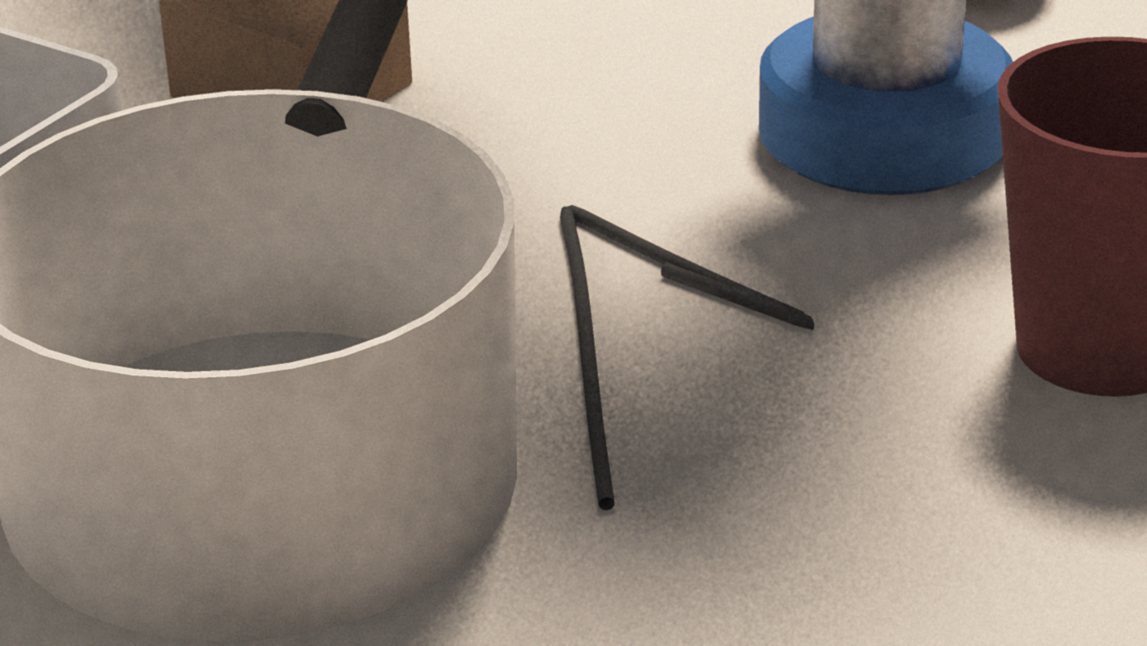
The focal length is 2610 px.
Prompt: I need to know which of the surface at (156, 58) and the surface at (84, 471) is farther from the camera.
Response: The surface at (156, 58).

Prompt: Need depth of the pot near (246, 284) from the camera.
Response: 35 in.

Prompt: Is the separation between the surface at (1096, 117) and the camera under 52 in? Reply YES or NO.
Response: YES.

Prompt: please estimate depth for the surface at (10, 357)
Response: 29 in.

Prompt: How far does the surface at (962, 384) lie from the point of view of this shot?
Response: 34 in.

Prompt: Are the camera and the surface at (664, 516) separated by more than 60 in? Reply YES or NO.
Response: NO.

